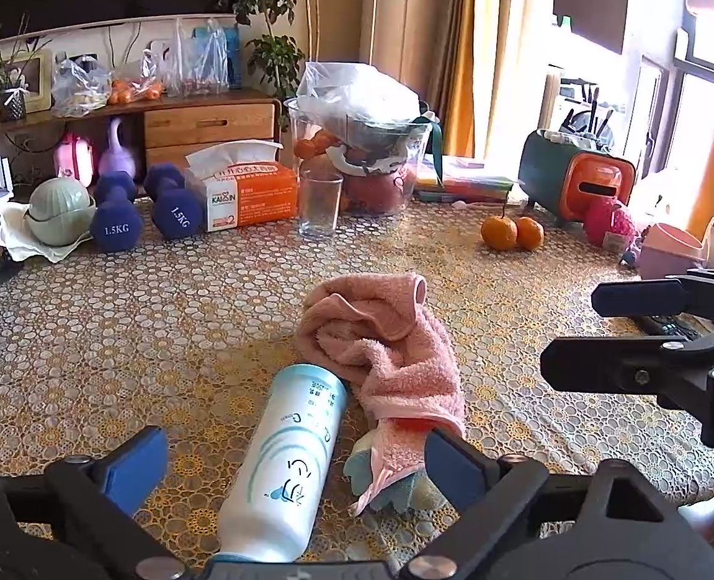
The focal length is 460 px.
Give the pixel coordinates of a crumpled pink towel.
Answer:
(383, 342)

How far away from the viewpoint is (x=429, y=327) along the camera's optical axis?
337 millimetres

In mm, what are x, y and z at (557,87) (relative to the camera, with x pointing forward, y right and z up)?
(1804, 921, 910)

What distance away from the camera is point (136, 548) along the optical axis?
58 millimetres

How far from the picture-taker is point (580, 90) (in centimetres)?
194.4

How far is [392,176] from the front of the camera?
66.4 cm

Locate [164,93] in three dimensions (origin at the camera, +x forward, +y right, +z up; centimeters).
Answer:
(161.6, -73.9, 79.7)

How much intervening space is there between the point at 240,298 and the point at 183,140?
137.5 centimetres

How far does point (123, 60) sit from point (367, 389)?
75.87 inches

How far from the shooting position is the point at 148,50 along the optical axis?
1582 mm

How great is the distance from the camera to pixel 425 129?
25.02 inches

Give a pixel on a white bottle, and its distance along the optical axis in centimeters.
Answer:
(283, 466), 22.9 centimeters

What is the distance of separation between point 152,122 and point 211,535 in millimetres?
1618

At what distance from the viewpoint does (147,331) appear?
388mm

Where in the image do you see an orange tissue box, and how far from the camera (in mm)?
[249, 191], 573 mm

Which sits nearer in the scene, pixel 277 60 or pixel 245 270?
pixel 245 270

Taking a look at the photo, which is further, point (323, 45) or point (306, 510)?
point (323, 45)

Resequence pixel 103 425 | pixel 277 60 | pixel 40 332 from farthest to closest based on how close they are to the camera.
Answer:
pixel 277 60 → pixel 40 332 → pixel 103 425

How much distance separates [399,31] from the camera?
5.473ft

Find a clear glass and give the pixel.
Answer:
(321, 200)

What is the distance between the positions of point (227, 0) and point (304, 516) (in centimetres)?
190.5
